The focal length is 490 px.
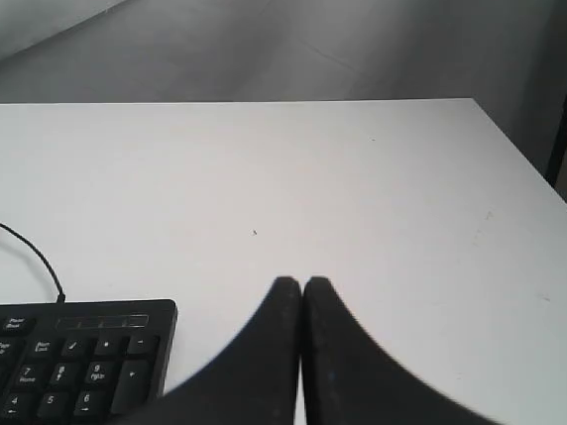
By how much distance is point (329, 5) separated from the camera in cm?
82.7

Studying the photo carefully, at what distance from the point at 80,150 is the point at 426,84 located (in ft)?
2.088

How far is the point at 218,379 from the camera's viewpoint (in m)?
0.071

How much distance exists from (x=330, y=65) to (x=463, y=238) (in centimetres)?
54.7

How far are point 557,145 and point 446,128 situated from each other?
0.499 m

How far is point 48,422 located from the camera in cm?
26.6

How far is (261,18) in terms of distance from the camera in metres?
0.835

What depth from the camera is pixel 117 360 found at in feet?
0.976

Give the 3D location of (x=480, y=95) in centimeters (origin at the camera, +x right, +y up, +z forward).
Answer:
(38.0, 22.6, 93.5)

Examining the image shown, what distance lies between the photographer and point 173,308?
0.334m

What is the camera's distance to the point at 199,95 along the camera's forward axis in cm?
91.3

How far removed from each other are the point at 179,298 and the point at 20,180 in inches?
10.11

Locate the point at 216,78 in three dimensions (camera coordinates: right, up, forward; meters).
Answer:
(-0.122, 0.245, 0.895)

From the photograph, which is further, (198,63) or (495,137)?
(198,63)

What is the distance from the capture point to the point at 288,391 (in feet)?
0.223

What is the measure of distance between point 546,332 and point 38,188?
1.548 ft

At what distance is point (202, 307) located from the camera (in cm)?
36.6

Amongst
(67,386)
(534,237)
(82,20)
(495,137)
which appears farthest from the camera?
(82,20)

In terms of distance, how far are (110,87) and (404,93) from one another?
546mm

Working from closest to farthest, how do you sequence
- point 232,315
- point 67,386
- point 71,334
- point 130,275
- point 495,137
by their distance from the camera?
point 67,386 → point 71,334 → point 232,315 → point 130,275 → point 495,137

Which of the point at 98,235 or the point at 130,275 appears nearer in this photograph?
the point at 130,275

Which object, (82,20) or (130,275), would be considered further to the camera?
(82,20)

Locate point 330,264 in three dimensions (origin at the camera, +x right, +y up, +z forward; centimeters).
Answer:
(3.9, -4.3, 40.6)
